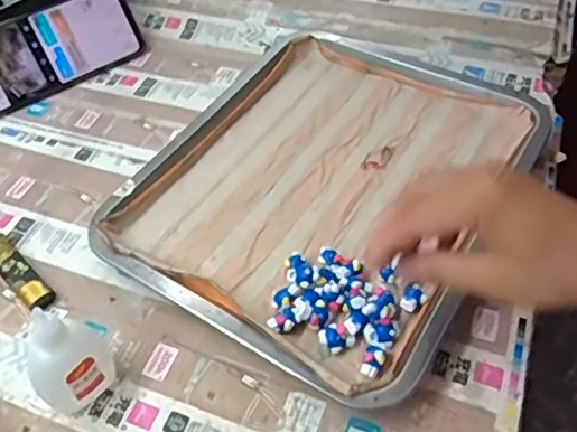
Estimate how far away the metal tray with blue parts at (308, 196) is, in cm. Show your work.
Endpoints: (103, 204), (426, 374)
Real size: about 29.1 cm
Apparent size = sqrt((426 - 103)^2 + (374 - 204)^2) = 365 px
Focal length: about 630 px
Depth = focal length * real size / apparent size = 630 * 29.1 / 365 = 50.2 cm
